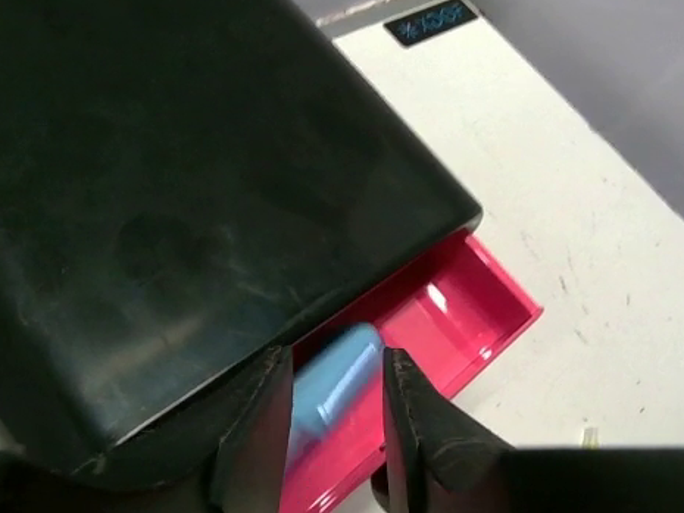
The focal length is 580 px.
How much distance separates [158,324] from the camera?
0.172 metres

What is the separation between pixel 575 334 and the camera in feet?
1.423

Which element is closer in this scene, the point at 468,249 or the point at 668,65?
the point at 468,249

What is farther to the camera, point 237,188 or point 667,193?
point 667,193

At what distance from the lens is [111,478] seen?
0.065 meters

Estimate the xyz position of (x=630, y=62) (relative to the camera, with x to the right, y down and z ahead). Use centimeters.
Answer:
(27.2, -18.3, 54.8)

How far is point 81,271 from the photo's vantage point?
17.3 centimetres

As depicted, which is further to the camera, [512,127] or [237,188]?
[512,127]

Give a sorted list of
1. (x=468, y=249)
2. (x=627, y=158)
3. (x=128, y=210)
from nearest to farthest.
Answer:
(x=128, y=210), (x=468, y=249), (x=627, y=158)

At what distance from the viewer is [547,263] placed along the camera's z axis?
460 millimetres

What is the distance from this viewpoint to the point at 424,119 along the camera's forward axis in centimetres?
50.2

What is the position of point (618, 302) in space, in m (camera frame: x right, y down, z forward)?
(0.224, 0.037, 0.460)

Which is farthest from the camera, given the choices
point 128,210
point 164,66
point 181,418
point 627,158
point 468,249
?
point 627,158

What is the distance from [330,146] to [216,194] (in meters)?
0.049

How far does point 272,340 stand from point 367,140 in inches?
3.59

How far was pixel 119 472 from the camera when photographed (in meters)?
0.068

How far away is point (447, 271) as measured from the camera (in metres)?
0.254

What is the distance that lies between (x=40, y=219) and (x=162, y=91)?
6.4cm

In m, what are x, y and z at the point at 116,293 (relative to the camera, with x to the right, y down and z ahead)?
(-0.067, 0.011, 0.173)

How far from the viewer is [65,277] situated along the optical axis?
171mm

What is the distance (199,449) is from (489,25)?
0.595 m

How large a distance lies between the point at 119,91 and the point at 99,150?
0.026 meters

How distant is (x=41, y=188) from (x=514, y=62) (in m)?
0.497
